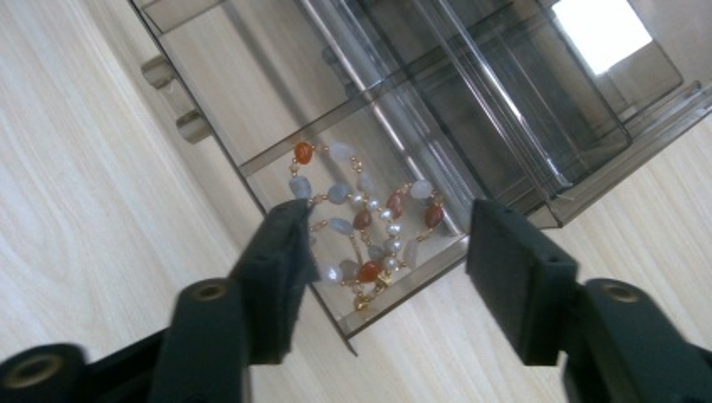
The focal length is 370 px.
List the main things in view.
Gripper jaws, clear plastic drawer unit, beaded jewelry, light wood-grain surface

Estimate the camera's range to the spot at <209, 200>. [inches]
Maybe 8.4 in.

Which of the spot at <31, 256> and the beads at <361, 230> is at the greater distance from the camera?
The spot at <31, 256>, it's more distant.

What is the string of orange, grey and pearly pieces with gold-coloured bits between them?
Beaded jewelry

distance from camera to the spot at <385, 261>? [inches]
Approximately 5.8 in.

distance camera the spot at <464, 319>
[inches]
Roughly 8.9 in.

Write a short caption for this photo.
A robot gripper reaches toward beaded jewelry in an open clear plastic drawer.

